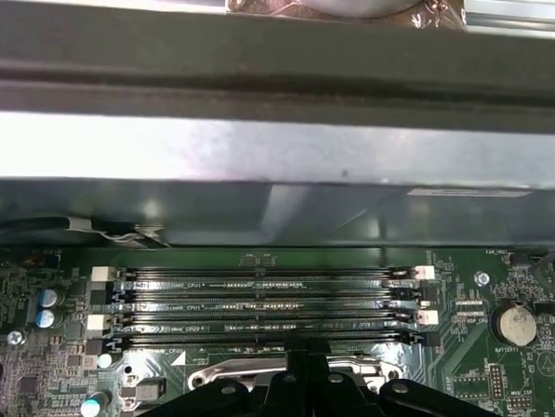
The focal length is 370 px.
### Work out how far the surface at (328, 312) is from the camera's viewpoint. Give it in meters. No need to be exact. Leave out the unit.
0.18

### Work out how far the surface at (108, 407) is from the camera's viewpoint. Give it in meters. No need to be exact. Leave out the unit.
0.17

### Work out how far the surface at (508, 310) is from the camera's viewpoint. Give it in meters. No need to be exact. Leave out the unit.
0.19

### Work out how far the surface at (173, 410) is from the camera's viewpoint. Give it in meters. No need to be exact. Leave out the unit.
0.09

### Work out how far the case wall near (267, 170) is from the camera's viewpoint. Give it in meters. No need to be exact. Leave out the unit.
0.04

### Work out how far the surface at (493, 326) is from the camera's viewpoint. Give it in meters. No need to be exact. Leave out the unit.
0.19

